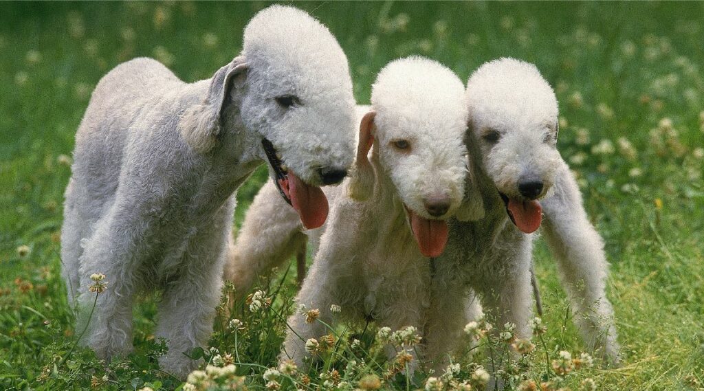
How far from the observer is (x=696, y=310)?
4.48 meters

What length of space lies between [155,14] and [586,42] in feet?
14.4

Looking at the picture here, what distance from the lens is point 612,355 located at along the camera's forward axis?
4246mm

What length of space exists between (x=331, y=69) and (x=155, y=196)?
929mm

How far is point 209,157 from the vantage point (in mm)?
3596

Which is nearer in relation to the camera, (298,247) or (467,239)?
(467,239)

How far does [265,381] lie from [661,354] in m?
1.74

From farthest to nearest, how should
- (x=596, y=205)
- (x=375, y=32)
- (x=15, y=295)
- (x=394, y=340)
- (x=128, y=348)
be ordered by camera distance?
(x=375, y=32) → (x=596, y=205) → (x=15, y=295) → (x=128, y=348) → (x=394, y=340)

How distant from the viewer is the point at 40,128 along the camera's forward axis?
24.3 feet

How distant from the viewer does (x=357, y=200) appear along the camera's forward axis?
12.2ft

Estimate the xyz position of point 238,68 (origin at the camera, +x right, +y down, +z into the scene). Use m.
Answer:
(-0.43, -0.48, 3.38)

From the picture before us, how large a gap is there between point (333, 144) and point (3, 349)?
2186 mm

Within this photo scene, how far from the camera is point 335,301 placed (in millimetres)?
3951

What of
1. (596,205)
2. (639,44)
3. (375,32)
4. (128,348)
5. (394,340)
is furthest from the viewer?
(639,44)

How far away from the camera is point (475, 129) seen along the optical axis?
11.9 ft

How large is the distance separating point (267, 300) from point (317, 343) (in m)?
0.38

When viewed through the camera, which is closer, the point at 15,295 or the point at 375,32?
the point at 15,295

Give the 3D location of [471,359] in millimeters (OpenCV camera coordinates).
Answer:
(553, 758, 4172)

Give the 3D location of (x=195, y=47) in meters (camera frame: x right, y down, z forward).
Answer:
(-1.55, -1.47, 8.93)

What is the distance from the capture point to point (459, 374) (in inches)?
142

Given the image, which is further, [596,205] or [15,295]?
[596,205]

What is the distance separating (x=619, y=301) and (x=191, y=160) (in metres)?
2.31

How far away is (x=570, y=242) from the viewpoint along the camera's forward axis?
14.2ft
